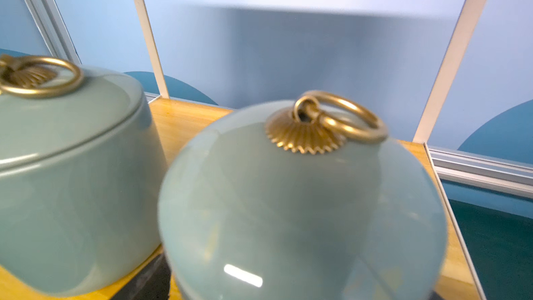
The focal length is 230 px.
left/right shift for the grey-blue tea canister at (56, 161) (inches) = 3 left
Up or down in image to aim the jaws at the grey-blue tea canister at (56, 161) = up
